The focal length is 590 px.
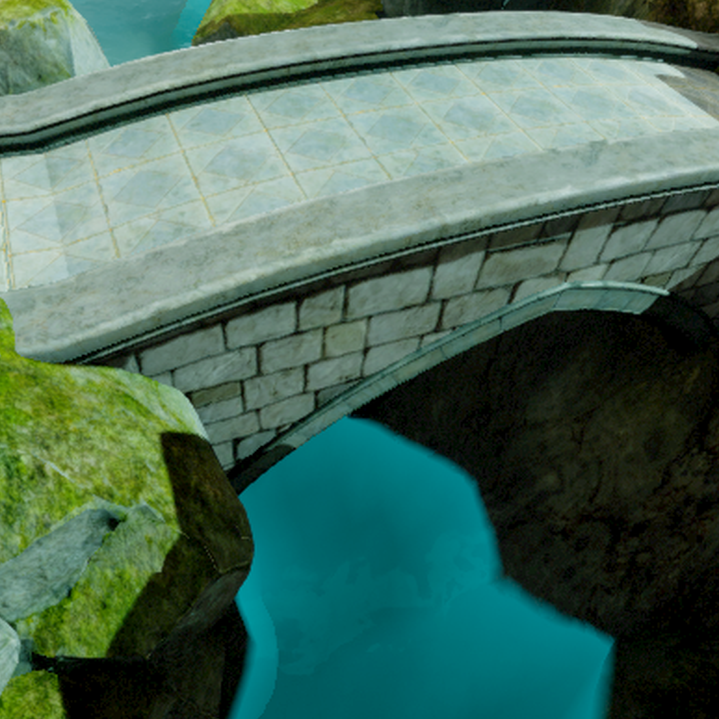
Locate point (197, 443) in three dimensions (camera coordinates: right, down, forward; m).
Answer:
(-1.42, 0.75, 5.21)

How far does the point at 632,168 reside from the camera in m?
5.88

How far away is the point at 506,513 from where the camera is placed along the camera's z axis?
1223 centimetres

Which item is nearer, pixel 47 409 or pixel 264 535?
pixel 47 409

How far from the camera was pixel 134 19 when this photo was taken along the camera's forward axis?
40.3 metres

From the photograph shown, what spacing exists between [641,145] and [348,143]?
9.93ft

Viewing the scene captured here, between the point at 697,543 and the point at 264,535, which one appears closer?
the point at 697,543

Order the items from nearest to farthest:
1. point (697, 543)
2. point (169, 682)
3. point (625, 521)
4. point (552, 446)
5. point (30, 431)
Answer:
point (30, 431) → point (169, 682) → point (697, 543) → point (625, 521) → point (552, 446)

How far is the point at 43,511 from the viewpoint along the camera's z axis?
3.97m

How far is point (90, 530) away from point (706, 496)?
9669 mm

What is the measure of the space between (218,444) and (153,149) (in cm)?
320

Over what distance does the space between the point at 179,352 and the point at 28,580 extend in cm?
209

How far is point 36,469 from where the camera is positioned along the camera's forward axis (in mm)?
3958

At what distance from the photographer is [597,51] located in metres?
8.55

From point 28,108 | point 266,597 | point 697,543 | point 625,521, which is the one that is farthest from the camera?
point 266,597

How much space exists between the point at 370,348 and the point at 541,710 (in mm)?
9776

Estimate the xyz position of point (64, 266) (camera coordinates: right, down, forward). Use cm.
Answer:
(-268, -83, 547)

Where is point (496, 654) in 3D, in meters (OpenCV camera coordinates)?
(2.77, 5.96, 11.65)

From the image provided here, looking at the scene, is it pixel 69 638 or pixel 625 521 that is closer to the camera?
pixel 69 638

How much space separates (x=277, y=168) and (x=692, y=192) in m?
4.35

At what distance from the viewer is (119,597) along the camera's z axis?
4.39 m

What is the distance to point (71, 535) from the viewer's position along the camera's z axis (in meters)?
4.13

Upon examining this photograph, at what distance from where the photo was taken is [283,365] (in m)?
5.92
